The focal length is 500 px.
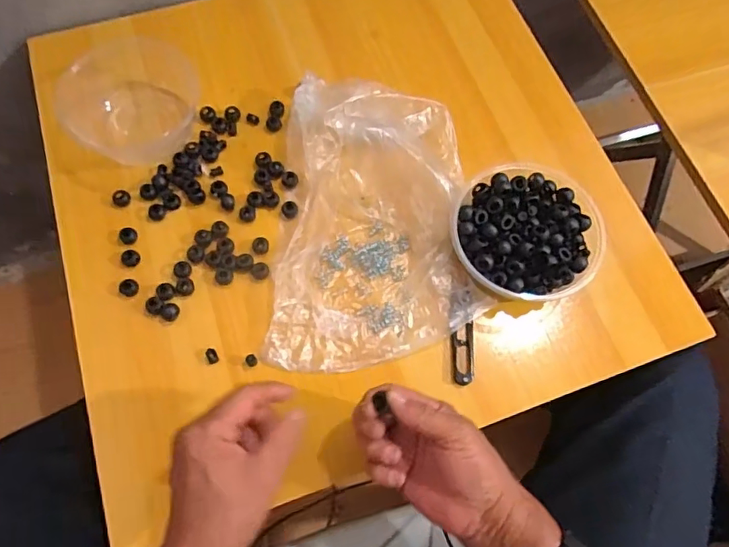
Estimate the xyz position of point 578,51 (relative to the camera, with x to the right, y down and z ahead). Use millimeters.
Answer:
(454, -469, 1069)

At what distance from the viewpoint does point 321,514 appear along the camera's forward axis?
0.895 meters

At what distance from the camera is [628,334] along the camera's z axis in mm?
505

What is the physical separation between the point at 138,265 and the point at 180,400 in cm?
14.7

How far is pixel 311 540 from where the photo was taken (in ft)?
1.876

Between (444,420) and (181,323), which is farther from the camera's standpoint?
(181,323)

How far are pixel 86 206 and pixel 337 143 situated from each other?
27.1 centimetres

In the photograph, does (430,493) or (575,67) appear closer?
(430,493)

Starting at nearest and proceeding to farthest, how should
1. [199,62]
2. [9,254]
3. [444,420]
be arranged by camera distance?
1. [444,420]
2. [199,62]
3. [9,254]

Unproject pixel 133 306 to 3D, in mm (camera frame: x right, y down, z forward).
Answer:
(-228, 32, 500)

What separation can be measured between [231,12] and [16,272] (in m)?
0.756

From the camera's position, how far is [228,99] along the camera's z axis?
588 mm

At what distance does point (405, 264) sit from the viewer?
52.2cm

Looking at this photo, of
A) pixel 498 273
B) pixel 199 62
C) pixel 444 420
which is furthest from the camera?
pixel 199 62

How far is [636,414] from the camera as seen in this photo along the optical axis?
49.1 cm

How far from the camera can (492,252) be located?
1.594 feet

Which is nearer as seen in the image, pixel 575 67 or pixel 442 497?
pixel 442 497

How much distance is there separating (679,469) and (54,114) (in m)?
0.746

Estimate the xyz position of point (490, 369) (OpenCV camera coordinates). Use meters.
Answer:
(0.122, 0.093, 0.489)

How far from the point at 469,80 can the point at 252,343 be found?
40.2cm

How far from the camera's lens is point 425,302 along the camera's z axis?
50.2 centimetres

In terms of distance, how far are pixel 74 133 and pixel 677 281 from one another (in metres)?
0.661

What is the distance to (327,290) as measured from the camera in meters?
0.509
